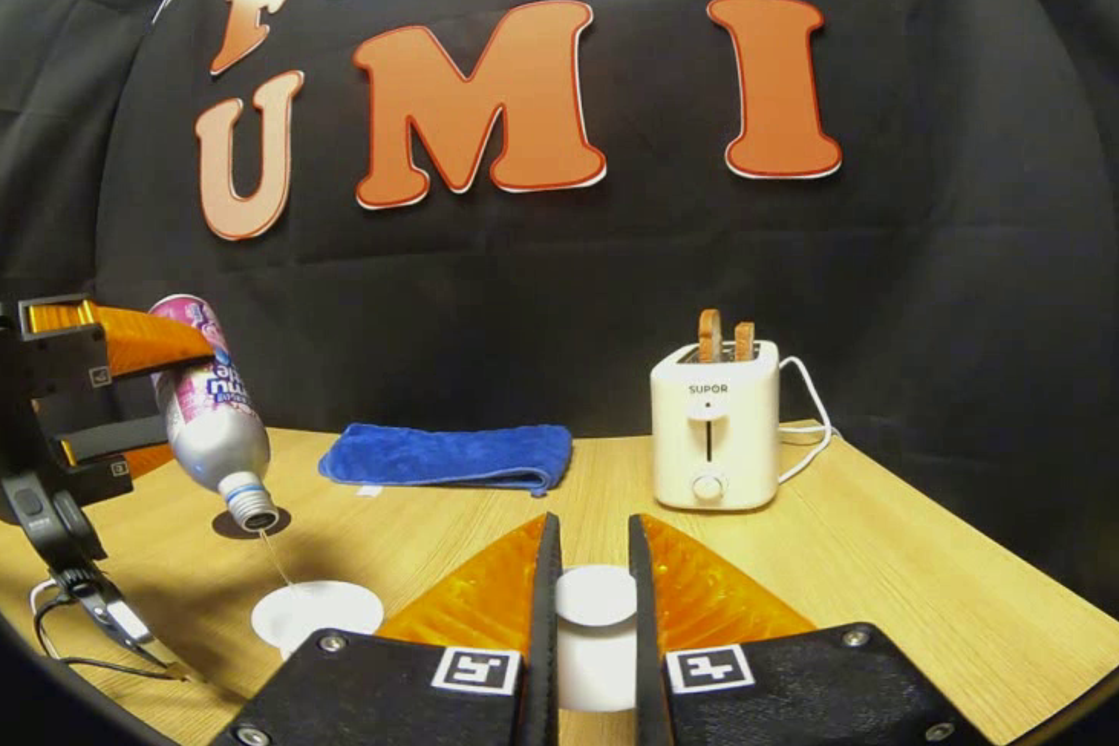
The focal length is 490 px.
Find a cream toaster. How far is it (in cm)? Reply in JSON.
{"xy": [717, 423], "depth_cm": 41.1}
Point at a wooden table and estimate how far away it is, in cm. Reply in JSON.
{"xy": [905, 599], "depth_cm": 21.8}
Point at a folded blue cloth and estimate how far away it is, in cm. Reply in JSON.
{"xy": [449, 457], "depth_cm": 60.4}
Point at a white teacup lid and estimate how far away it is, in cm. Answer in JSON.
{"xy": [596, 593], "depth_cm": 10.2}
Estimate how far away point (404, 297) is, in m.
0.681
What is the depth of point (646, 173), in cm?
60.6
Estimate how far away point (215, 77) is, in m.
0.688
